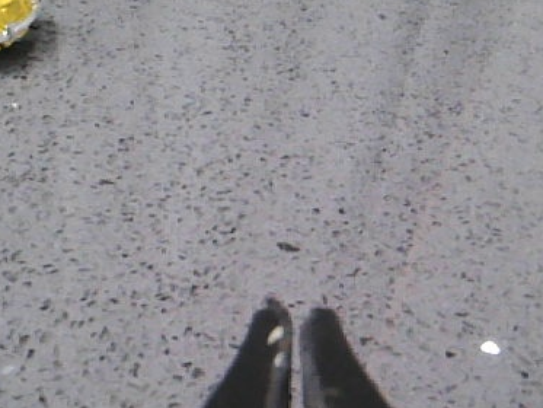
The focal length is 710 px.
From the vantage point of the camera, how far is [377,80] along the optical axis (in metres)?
0.299

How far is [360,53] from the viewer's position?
0.314m

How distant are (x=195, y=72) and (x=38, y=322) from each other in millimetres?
134

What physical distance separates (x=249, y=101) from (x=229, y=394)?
19.6 cm

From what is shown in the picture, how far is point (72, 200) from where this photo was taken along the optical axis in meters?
0.216

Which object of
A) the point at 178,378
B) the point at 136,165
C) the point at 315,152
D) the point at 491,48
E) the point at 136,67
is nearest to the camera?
the point at 178,378

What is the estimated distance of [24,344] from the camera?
0.174 meters

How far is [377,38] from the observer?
327 mm

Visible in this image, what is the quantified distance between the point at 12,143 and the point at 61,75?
0.147 ft

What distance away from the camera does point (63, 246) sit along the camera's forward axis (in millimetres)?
201

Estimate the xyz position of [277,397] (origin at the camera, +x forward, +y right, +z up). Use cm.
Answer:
(8.6, 0.1, -2.3)

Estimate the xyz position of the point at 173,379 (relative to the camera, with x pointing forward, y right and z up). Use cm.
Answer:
(17.3, -2.3, -4.1)

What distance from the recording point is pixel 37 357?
0.565 ft

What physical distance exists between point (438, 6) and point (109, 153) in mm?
205

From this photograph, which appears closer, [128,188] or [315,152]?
[128,188]

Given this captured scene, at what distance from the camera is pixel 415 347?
0.626ft

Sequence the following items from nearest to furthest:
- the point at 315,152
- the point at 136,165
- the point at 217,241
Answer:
the point at 217,241, the point at 136,165, the point at 315,152

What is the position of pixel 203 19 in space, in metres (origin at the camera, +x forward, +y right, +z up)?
(0.314, -0.030, 0.082)

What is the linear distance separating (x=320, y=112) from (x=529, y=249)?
0.093 meters

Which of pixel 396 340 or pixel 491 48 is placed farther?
pixel 491 48

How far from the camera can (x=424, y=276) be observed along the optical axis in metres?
0.212

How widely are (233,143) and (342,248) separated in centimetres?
6.0

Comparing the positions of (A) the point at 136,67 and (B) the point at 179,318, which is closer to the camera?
(B) the point at 179,318
